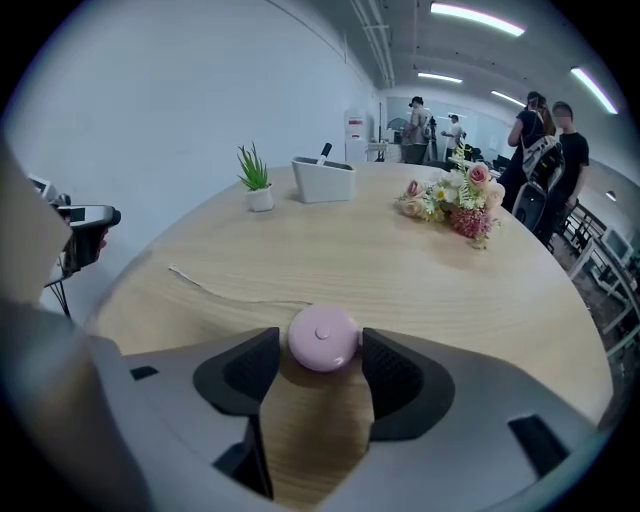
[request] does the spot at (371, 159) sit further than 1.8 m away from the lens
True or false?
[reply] true
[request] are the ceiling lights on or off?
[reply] The ceiling lights are on.
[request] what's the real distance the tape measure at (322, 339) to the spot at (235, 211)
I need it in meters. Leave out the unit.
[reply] 0.352
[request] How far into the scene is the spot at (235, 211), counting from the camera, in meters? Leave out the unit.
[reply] 0.332
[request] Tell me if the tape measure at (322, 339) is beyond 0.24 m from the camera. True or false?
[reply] false
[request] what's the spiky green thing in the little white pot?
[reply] It's a small potted plant, possibly artificial.
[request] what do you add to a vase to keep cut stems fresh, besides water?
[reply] Flower food, or a little sugar
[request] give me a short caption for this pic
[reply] Gripper reaching for a round pink object on a wooden table
